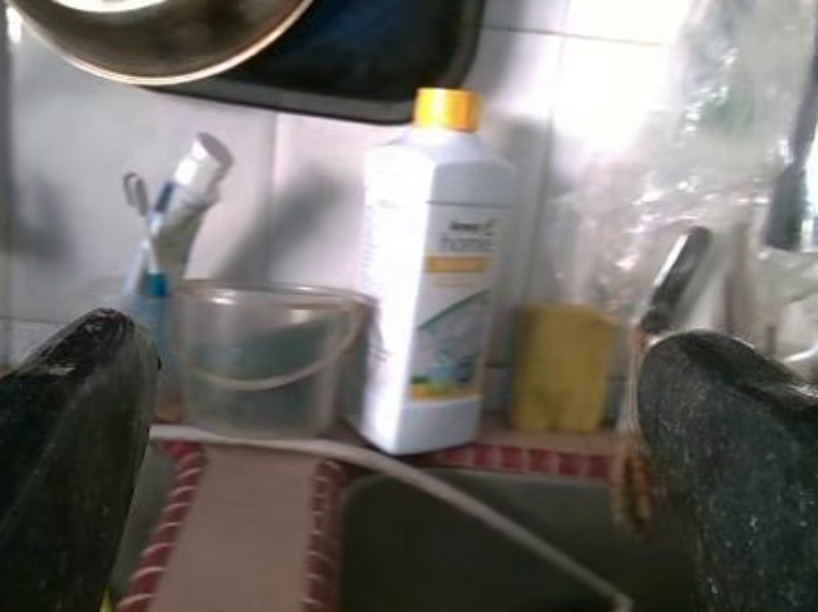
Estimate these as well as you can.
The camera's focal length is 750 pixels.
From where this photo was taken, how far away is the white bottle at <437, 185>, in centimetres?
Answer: roughly 43.9 centimetres
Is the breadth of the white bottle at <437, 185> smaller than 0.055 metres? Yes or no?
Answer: no
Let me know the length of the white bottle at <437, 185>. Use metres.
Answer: roughly 0.225 metres
